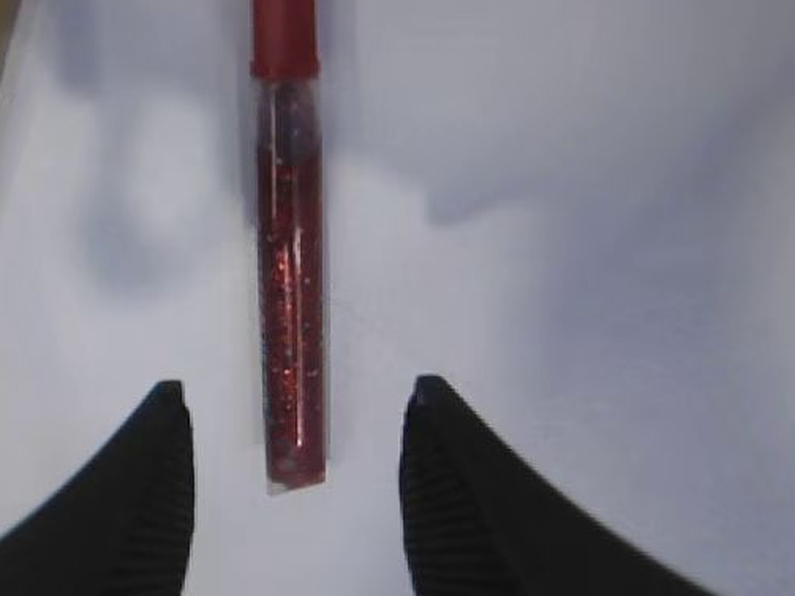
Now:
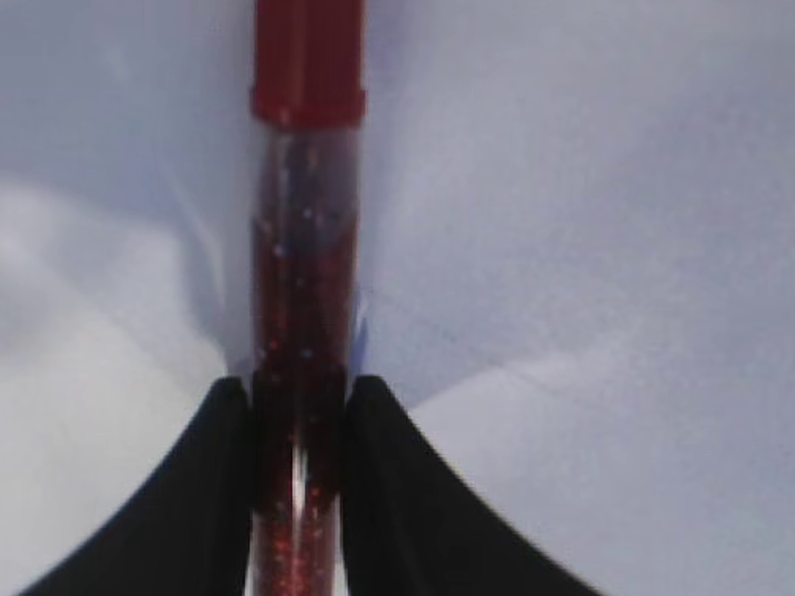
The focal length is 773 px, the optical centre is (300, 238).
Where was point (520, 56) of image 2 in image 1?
[418, 137]
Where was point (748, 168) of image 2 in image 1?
[559, 209]
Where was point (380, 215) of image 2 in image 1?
[336, 237]
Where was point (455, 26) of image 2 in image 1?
[380, 119]
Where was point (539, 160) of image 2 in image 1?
[433, 202]
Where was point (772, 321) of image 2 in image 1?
[589, 314]
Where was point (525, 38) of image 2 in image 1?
[420, 127]
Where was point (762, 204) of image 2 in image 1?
[571, 233]
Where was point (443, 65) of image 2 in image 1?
[373, 142]
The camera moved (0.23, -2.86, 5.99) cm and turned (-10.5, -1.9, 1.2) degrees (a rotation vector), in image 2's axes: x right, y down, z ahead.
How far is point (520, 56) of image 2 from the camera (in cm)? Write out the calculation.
Match in image 1: (418, 137)
Lens distortion: small
With the camera's turn undone = (418, 137) rotated by (10.5, 1.9, -1.2) degrees = (446, -16)
Parallax in x = 446 - 520 = -74 px
Pixels from centre = 446 - 300 = 146 px
Depth = (focal length * move right - pixels from centre * move ahead) / parallax = (773 * 0.23 - 146 * 5.99) / (-74) = (177.79 - 874.54) / (-74) = -696.75 / (-74) = 9.4 cm
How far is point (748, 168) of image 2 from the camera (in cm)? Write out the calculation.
Match in image 1: (559, 209)
Lens distortion: small
With the camera's turn undone = (559, 209) rotated by (10.5, 1.9, -1.2) degrees = (593, 57)
Parallax in x = 593 - 748 = -155 px
Pixels from centre = 593 - 300 = 293 px
Depth = (focal length * move right - pixels from centre * move ahead) / parallax = (773 * 0.23 - 293 * 5.99) / (-155) = (177.79 - 1755.07) / (-155) = -1577.28 / (-155) = 10.2 cm
